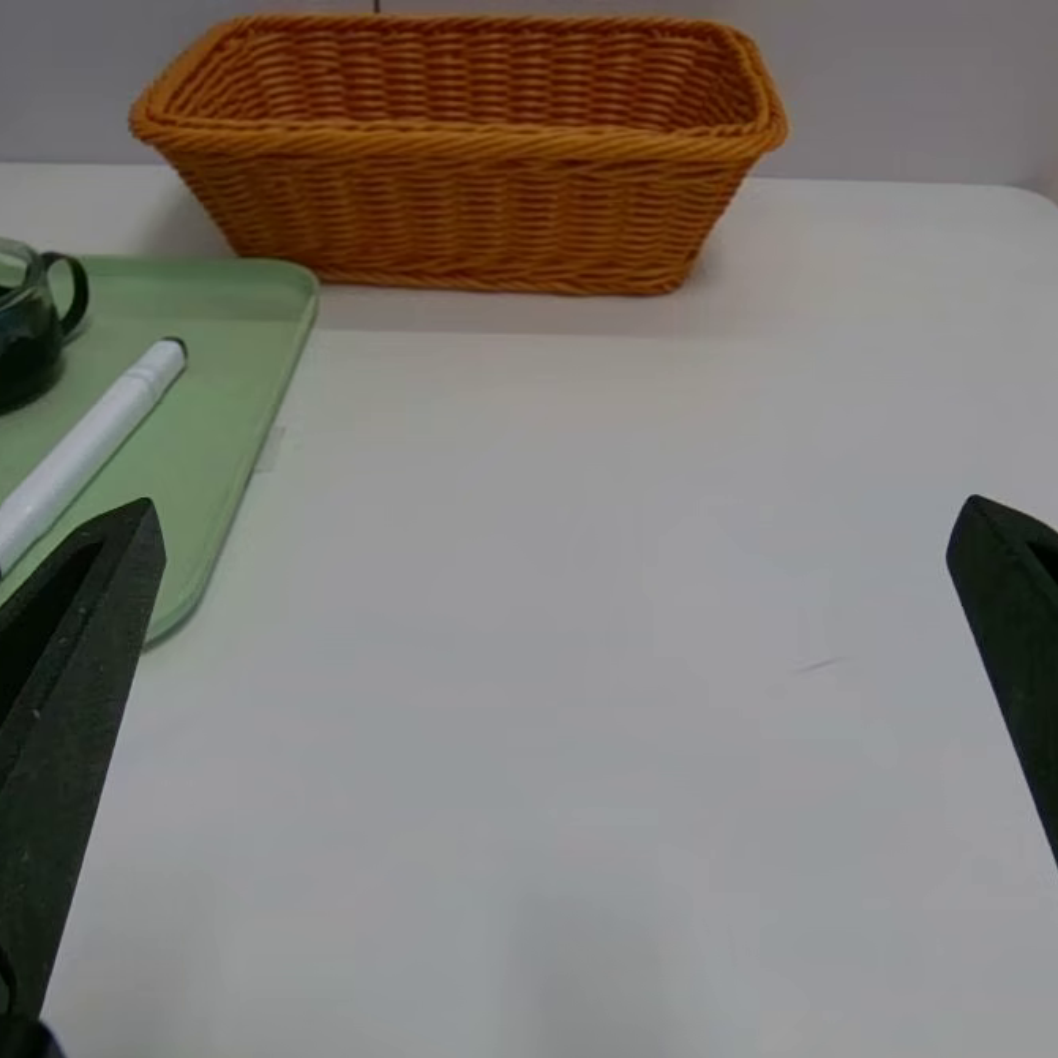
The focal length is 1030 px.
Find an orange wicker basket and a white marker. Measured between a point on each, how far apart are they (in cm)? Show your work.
Orange wicker basket: pixel (417, 152), depth ≈ 42.9 cm
White marker: pixel (67, 468), depth ≈ 37.1 cm
Difference in the image plane ≈ 18.6 cm
Depth difference = 42.9 - 37.1 = 5.8 cm
Total distance = sqrt(difference in the image plane^2 + depth difference^2) = sqrt(18.6^2 + 5.8^2) = 19.5 cm
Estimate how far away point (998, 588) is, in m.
0.106
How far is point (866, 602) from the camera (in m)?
0.337
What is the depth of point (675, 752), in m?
0.291
